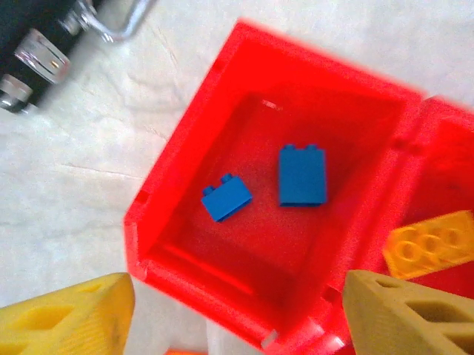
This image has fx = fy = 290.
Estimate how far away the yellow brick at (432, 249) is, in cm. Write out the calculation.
True span ≈ 3.4 cm
Endpoints: (424, 220), (439, 270)
Apparent span = √((439 − 424)² + (270 − 220)²) = 52 px
Distance = focal length × true span / apparent span = 290 × 3.4 / 52 = 19.0 cm
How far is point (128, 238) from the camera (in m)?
0.172
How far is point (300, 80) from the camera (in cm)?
19.0
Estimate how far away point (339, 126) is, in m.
0.216
